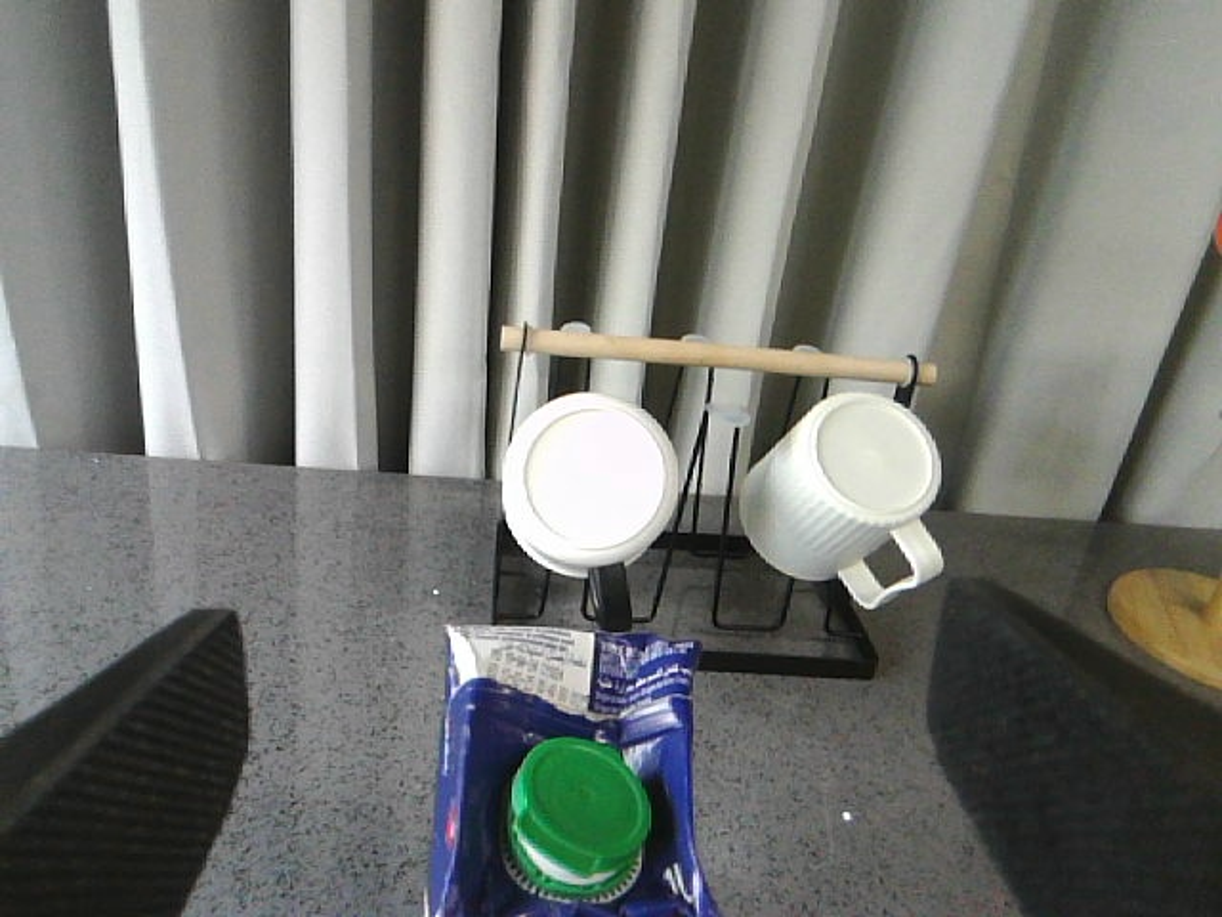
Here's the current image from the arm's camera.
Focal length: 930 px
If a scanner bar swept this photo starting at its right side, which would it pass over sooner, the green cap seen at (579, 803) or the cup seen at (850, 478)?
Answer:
the cup
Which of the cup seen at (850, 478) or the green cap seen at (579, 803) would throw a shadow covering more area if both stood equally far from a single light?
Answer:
the cup
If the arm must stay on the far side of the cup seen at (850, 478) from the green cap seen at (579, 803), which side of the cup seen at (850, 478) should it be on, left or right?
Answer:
right
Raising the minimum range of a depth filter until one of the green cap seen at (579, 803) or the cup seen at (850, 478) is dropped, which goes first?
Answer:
the green cap
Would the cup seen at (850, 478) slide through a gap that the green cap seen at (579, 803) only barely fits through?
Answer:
no
